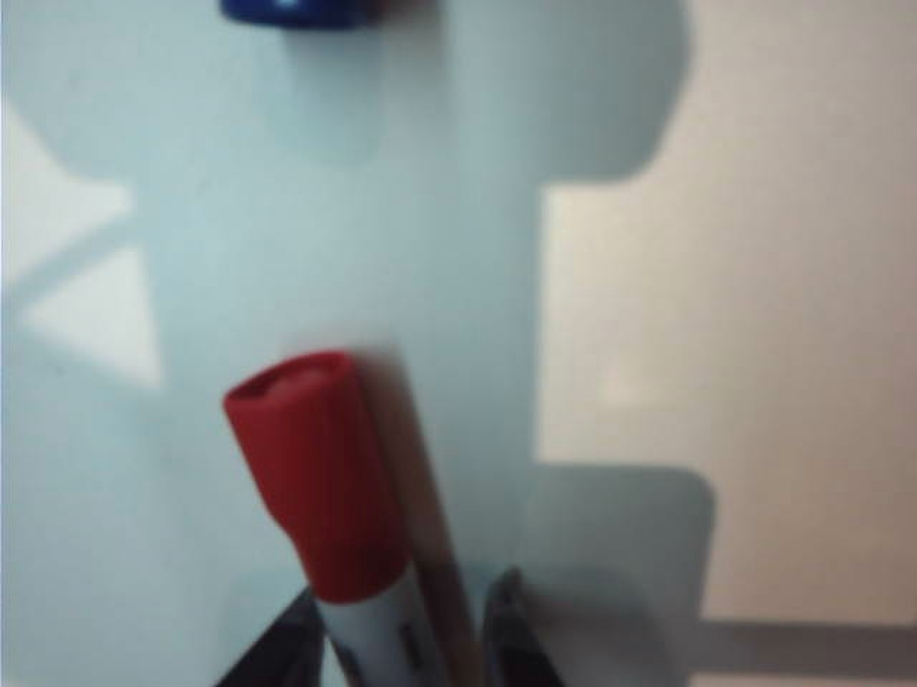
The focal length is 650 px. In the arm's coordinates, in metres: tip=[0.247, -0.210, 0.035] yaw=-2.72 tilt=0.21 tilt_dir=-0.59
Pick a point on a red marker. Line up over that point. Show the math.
Red marker: pixel (301, 421)
Going straight down, the gripper lands at: (407, 605)
Error right in the picture ≈ -0.010 m
Error up in the picture ≈ 0.034 m
Picture right, in the arm's axes = (cos(yaw), sin(yaw)) = (cos(-2.72), sin(-2.72)) = (-0.912, -0.409)
Picture up, in the arm's axes = (-sin(yaw), cos(yaw)) = (0.409, -0.912)
Move = error right × picture right + error up × picture up = -0.010 × (-0.912, -0.409) + 0.034 × (0.409, -0.912) = (0.023, -0.027) m
New position = tip + move = (0.247, -0.210) + (0.023, -0.027) = (0.270, -0.237) m
Distance to move = √(0.023² + (-0.027)²) = 0.035 m
Lined up already (within 0.02 m)? 0.035 ≥ 0.02, so no
